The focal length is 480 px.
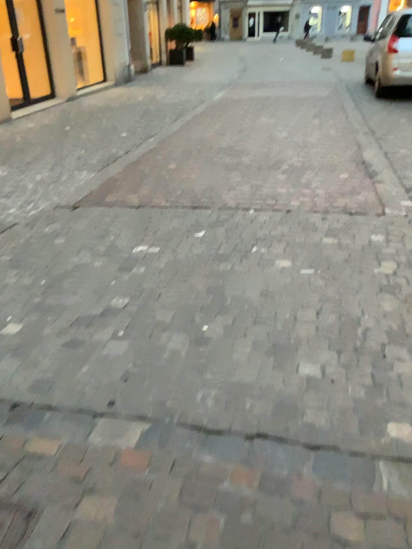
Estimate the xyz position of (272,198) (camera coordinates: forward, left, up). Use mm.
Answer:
(3965, -556, 636)

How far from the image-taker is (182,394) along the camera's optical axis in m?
1.87

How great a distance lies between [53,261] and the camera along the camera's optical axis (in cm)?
304

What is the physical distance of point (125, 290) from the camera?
2.62 metres

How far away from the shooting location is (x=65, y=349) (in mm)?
2160

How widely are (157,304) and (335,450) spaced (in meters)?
1.19

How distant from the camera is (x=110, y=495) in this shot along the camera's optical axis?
4.76ft

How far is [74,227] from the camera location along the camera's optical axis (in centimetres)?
357

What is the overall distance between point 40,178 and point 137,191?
3.68 ft

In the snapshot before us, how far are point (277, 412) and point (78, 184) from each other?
11.1 feet

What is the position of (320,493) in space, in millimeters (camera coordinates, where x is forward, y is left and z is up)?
(1458, -348, -669)

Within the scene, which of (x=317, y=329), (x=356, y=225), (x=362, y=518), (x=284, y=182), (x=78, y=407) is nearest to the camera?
(x=362, y=518)

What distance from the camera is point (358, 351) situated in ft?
6.89

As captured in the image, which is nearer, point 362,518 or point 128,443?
point 362,518

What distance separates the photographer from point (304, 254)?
299 cm

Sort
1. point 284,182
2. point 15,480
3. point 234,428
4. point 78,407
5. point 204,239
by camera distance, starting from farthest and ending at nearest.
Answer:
point 284,182 > point 204,239 > point 78,407 > point 234,428 > point 15,480

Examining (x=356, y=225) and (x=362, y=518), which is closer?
(x=362, y=518)

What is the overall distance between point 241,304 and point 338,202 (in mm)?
1846

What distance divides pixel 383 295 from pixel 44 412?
1768 mm

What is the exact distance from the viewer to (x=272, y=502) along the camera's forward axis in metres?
1.43

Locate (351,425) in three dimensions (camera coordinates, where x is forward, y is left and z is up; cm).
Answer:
(171, -52, -54)

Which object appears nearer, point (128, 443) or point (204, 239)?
point (128, 443)

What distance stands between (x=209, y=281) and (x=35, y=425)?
1.25m
